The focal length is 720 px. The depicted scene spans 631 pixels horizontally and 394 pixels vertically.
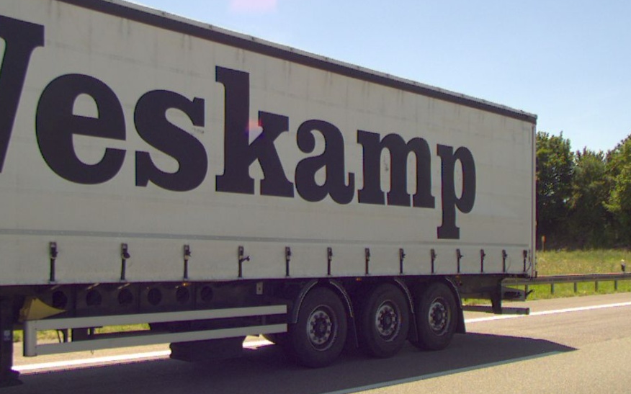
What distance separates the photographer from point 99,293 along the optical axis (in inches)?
312

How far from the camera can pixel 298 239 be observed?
9064 mm

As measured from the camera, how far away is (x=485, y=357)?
10352 mm

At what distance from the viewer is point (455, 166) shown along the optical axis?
11915mm

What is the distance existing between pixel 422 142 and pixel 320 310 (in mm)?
3217

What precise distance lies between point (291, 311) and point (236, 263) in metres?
1.27

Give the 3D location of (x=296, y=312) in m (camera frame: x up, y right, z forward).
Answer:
(-1.48, -0.26, 9.52)

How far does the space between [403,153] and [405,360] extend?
2932 mm

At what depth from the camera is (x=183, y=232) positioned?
776 centimetres

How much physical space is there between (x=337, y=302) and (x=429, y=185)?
2604 mm

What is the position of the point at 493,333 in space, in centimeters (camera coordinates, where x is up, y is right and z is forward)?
(-247, 331, 1361)

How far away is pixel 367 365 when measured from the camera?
945cm

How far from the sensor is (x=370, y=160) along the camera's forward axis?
1032 centimetres

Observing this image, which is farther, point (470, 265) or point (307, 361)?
point (470, 265)

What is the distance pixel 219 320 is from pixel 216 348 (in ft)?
1.19

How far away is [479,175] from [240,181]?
5.25 metres

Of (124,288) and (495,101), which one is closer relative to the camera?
(124,288)

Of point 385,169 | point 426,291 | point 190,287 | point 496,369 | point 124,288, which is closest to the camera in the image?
point 124,288

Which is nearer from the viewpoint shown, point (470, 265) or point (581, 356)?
point (581, 356)

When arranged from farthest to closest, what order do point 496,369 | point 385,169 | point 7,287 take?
point 385,169, point 496,369, point 7,287

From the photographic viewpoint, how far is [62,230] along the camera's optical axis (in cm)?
671

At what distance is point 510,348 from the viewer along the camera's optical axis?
453 inches

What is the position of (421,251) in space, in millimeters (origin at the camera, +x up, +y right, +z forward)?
(-810, 1590, 10999)
